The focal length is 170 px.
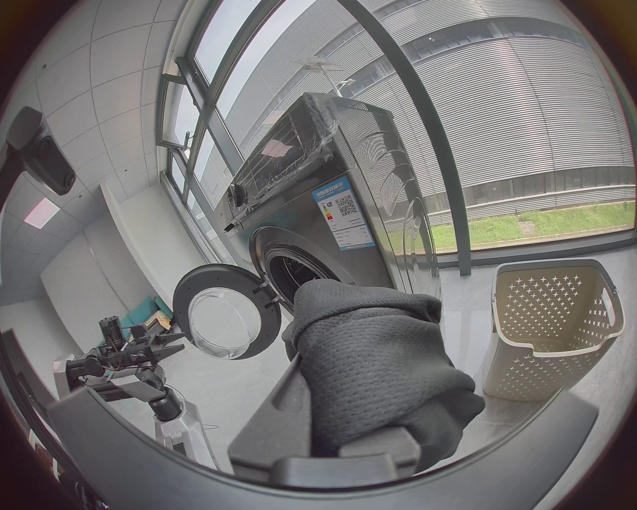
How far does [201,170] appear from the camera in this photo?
2038 mm

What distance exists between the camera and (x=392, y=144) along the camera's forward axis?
0.351 meters

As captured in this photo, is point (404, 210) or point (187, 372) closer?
point (404, 210)

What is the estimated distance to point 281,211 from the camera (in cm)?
32.9

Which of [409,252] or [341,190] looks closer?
[341,190]

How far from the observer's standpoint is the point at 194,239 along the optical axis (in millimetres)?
3372

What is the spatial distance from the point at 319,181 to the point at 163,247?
3962 mm

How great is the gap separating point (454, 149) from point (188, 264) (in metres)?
4.275

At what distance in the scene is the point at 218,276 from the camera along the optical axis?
1.854 ft

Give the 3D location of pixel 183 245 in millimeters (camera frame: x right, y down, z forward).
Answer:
(-2920, -182, 3154)

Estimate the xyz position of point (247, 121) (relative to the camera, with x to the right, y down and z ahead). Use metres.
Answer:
(-0.592, -1.115, 1.161)

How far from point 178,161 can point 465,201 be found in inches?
142.19

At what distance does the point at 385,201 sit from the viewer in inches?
10.64

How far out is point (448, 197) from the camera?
64.1 cm

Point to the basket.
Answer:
[555, 326]

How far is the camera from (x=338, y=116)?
206mm

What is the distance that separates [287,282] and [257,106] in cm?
135.0

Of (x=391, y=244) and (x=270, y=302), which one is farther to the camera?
(x=270, y=302)
